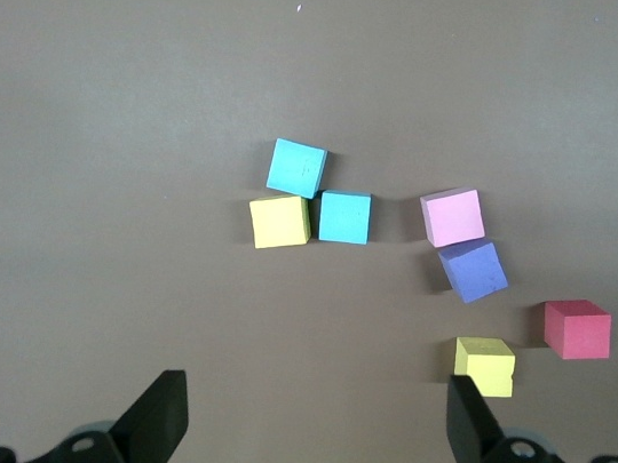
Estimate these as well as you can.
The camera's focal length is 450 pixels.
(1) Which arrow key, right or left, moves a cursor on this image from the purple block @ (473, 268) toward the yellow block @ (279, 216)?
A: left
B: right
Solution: A
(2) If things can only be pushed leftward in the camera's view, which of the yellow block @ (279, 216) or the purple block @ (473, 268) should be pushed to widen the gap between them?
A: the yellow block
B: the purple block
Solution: A
